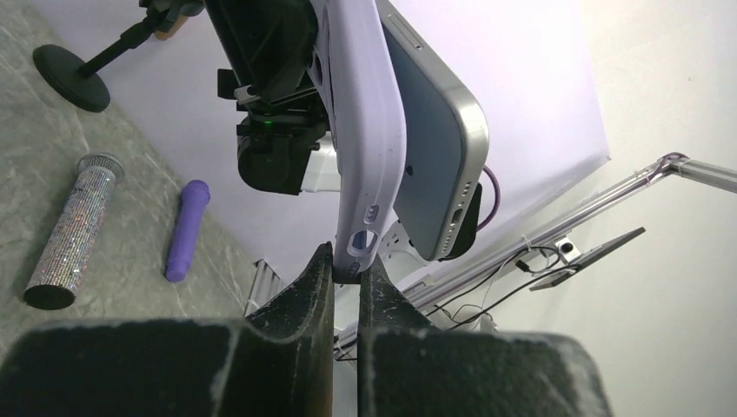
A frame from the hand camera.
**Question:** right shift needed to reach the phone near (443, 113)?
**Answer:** yes

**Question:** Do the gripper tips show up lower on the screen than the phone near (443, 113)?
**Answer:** yes

